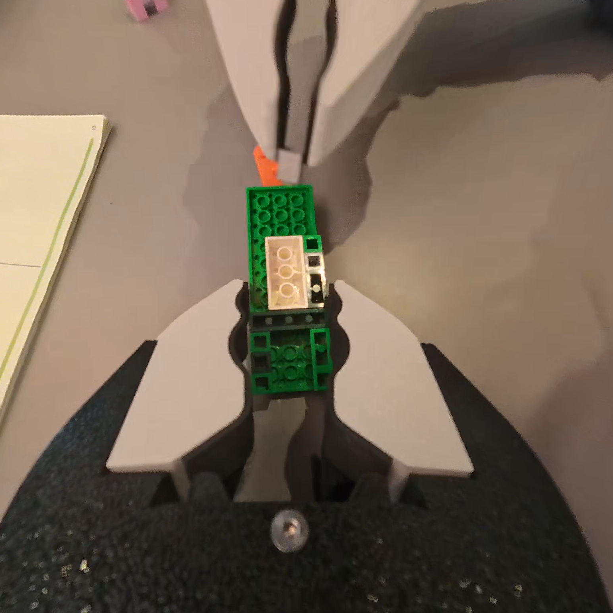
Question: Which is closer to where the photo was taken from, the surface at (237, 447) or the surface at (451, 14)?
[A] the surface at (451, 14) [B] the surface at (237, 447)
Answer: [B]

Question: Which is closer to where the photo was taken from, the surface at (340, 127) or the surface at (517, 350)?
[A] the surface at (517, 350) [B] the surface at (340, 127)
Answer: [B]

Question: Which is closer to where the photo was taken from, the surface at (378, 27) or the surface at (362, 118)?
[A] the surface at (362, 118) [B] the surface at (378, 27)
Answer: [B]

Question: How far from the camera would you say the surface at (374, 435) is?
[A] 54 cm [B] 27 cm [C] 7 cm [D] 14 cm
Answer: [C]

